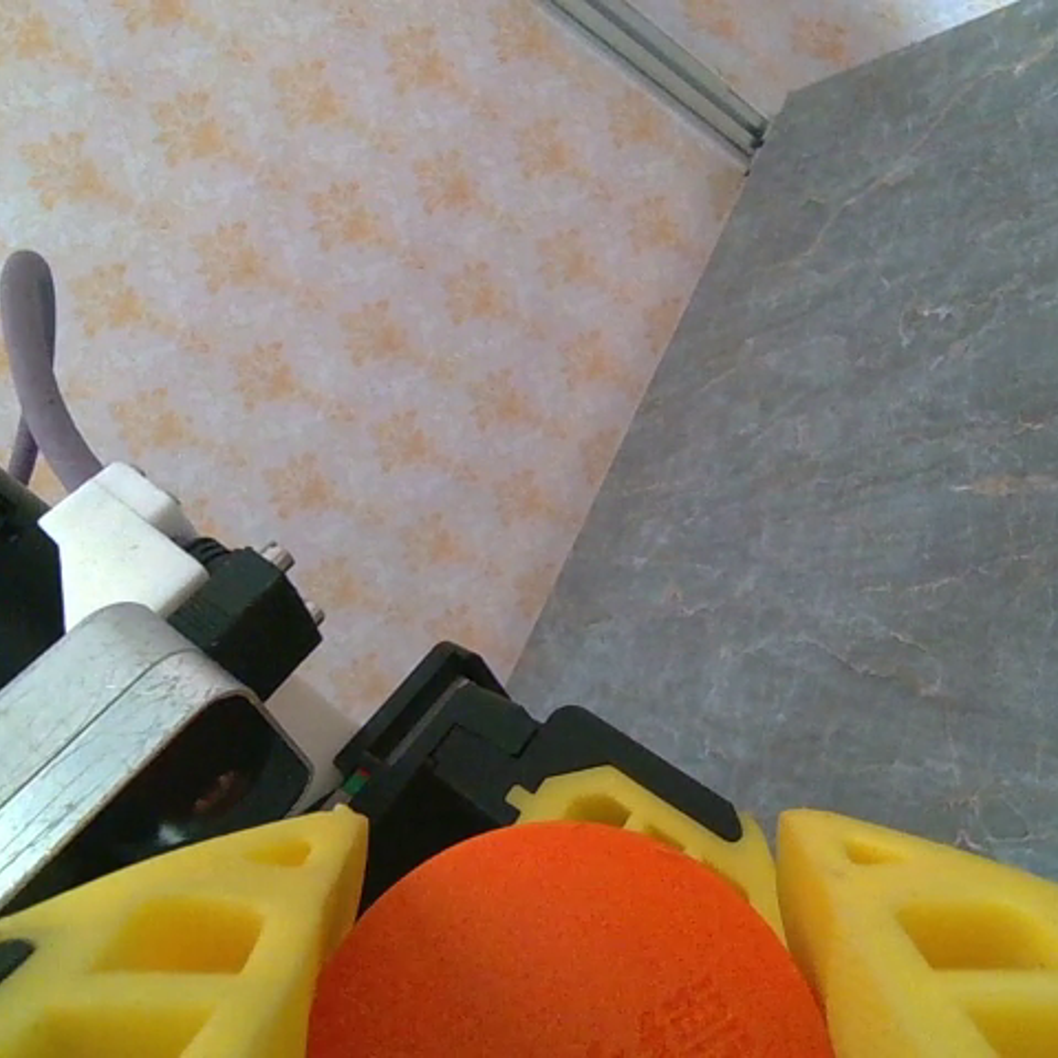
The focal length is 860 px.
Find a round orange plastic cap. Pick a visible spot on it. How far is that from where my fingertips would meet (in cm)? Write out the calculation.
Where the fingertips would meet: pixel (585, 845), depth ≈ 9.3 cm
Round orange plastic cap: pixel (545, 937), depth ≈ 7.5 cm
Forward = object depth − fingertip depth = 7.5 − 9.3 = -1.8 cm
Right of the fingertips ≈ -0.4 cm
Down from the fingertips ≈ 0.1 cm
Distance = √(forward² + right² + down²) = √((-1.8)² + (-0.4)² + 0.1²) = 1.8 cm
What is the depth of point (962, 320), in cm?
46.8
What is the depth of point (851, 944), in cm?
7.1
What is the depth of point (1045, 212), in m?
0.449
